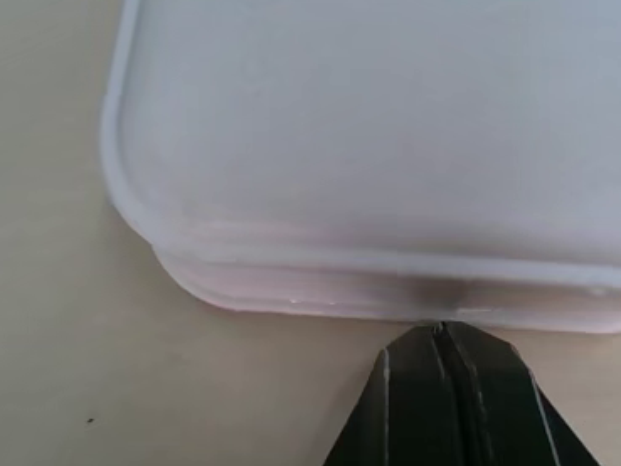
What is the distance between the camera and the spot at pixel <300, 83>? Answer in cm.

Approx. 9.1 cm.

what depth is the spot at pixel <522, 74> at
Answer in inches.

Approx. 3.5 in.

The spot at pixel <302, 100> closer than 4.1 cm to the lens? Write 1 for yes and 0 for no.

0

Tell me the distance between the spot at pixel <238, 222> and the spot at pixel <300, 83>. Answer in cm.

Approx. 2.1 cm.

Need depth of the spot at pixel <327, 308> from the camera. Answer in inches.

Approx. 3.8 in.

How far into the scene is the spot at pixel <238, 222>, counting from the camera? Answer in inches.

Approx. 3.3 in.

